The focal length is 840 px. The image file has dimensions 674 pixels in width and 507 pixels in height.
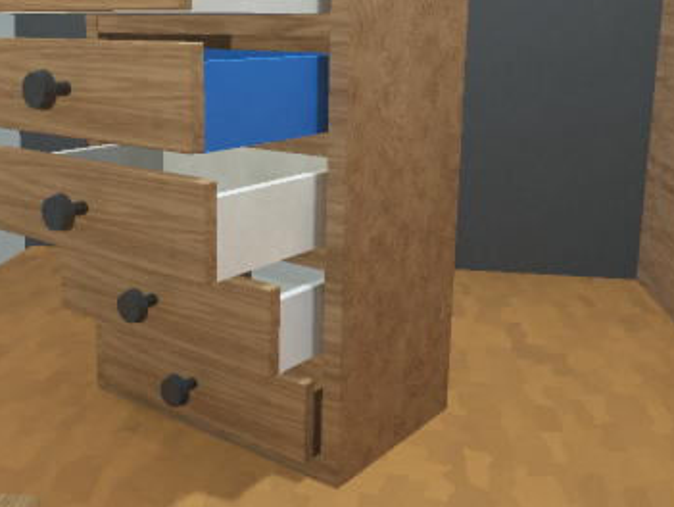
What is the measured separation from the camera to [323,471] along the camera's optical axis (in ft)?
2.216

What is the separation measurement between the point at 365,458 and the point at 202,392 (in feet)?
0.474

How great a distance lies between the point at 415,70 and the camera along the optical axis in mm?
664

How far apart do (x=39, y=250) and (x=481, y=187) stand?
67.5 cm

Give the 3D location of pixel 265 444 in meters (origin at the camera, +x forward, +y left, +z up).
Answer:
(0.689, 0.058, -0.152)

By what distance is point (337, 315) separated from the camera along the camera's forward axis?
636 mm

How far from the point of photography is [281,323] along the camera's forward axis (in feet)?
2.019

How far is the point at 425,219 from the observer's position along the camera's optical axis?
71.9 centimetres

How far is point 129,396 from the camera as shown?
2.611ft

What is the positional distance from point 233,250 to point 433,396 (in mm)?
307

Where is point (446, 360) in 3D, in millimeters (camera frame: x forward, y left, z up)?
(799, -98, -96)

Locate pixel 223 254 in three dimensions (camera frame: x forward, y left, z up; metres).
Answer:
(0.548, 0.074, -0.001)

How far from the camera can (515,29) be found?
1.164m

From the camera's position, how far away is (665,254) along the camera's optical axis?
43.80 inches

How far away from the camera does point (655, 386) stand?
88.9 centimetres
